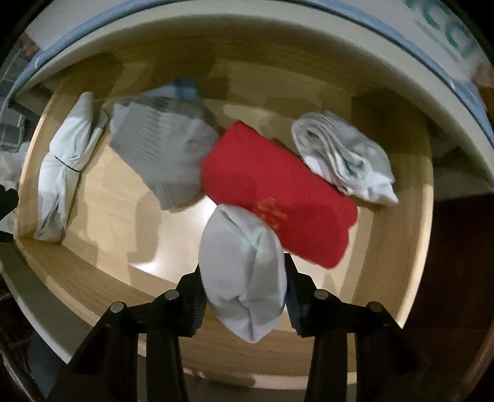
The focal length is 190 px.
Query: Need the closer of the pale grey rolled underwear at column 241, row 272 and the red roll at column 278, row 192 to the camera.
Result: pale grey rolled underwear
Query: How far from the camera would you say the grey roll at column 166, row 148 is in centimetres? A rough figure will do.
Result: 12
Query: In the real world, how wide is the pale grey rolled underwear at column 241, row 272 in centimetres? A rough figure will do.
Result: 4
